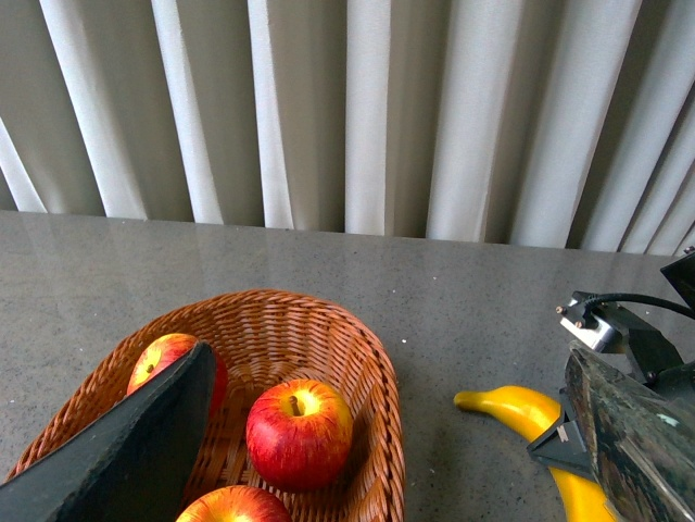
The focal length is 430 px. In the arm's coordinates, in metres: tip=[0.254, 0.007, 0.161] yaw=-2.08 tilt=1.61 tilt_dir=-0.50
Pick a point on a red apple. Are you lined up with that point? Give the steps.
Red apple: pixel (300, 419)
Going straight down, the gripper lands: below the picture
Gap right in the picture ≈ -0.035 m
Gap up in the picture ≈ 0.124 m
Picture right, in the arm's axes = (cos(yaw), sin(yaw)) = (cos(-2.08), sin(-2.08)) = (-0.487, -0.873)
Picture up, in the arm's axes = (-sin(yaw), cos(yaw)) = (0.873, -0.487)
Move = gap right × picture right + gap up × picture up = -0.035 × (-0.487, -0.873) + 0.124 × (0.873, -0.487) = (0.125, -0.030) m
Goal = tip + move = (0.254, 0.007) + (0.125, -0.030) = (0.379, -0.023) m
Length of the move = √(0.125² + (-0.030)²) = 0.129 m
Lined up (within 0.02 m)? 0.129 ≥ 0.02, so no
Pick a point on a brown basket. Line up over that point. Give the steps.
Brown basket: pixel (274, 336)
Going straight down, the gripper lands: below the picture
Gap right in the picture ≈ -0.075 m
Gap up in the picture ≈ 0.267 m
Picture right, in the arm's axes = (cos(yaw), sin(yaw)) = (cos(-2.08), sin(-2.08)) = (-0.487, -0.873)
Picture up, in the arm's axes = (-sin(yaw), cos(yaw)) = (0.873, -0.487)
Move = gap right × picture right + gap up × picture up = -0.075 × (-0.487, -0.873) + 0.267 × (0.873, -0.487) = (0.270, -0.065) m
Goal = tip + move = (0.254, 0.007) + (0.270, -0.065) = (0.524, -0.058) m
Length of the move = √(0.270² + (-0.065)²) = 0.278 m
Lined up before moving (within 0.02 m)? 0.278 ≥ 0.02, so no
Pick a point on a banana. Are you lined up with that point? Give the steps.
Banana: pixel (525, 410)
Going straight down, the gripper lands: below the picture
Gap right in the picture ≈ 0.149 m
Gap up in the picture ≈ 0.185 m
Picture right, in the arm's axes = (cos(yaw), sin(yaw)) = (cos(-2.08), sin(-2.08)) = (-0.487, -0.873)
Picture up, in the arm's axes = (-sin(yaw), cos(yaw)) = (0.873, -0.487)
Move = gap right × picture right + gap up × picture up = 0.149 × (-0.487, -0.873) + 0.185 × (0.873, -0.487) = (0.089, -0.220) m
Goal = tip + move = (0.254, 0.007) + (0.089, -0.220) = (0.343, -0.213) m
Length of the move = √(0.089² + (-0.220)²) = 0.237 m
Lined up (within 0.02 m)? 0.237 ≥ 0.02, so no
